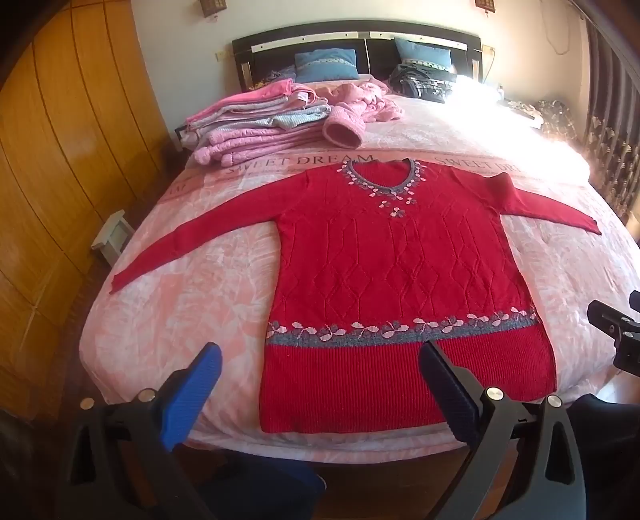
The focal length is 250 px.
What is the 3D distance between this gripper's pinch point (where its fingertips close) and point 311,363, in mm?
164

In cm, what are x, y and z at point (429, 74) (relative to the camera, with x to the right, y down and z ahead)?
(68.7, -123.0, 103.9)

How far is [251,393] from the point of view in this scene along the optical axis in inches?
10.26

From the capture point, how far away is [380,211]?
437 mm

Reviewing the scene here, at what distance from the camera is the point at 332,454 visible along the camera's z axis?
11.16 inches

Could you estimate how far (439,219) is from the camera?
1.336 feet

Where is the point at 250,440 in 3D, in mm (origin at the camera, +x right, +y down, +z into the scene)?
(-94, 231, 267)

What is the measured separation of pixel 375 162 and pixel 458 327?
45.2 cm

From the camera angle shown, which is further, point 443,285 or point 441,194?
point 441,194

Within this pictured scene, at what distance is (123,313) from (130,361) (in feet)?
0.39

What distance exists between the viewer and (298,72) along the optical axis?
1.25 metres

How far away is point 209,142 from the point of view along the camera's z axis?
1.947 feet

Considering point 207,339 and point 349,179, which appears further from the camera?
point 349,179

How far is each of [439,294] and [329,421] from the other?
0.22 meters

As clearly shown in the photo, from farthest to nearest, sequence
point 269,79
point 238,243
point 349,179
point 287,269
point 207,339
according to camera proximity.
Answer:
point 269,79
point 349,179
point 238,243
point 287,269
point 207,339

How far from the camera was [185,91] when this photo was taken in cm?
147.8

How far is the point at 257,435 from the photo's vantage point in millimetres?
256

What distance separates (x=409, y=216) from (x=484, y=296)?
19.8cm

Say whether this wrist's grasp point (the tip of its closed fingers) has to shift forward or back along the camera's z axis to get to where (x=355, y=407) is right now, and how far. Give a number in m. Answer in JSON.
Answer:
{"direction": "forward", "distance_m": 0.109}

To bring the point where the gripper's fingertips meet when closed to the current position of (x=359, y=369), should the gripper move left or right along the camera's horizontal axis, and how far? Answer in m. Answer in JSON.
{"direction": "right", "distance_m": 0.046}

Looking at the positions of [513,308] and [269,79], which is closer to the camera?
[513,308]

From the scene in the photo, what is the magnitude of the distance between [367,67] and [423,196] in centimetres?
157.9

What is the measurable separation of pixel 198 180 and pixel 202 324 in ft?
1.77

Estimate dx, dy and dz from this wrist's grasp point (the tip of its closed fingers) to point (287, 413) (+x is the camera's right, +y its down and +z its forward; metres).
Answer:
(-0.036, 0.127, 0.113)

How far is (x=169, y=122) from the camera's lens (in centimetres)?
168.5

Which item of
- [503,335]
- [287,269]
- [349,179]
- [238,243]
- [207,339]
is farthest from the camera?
[349,179]

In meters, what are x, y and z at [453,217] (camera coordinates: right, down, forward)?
(0.253, -0.102, 0.406)
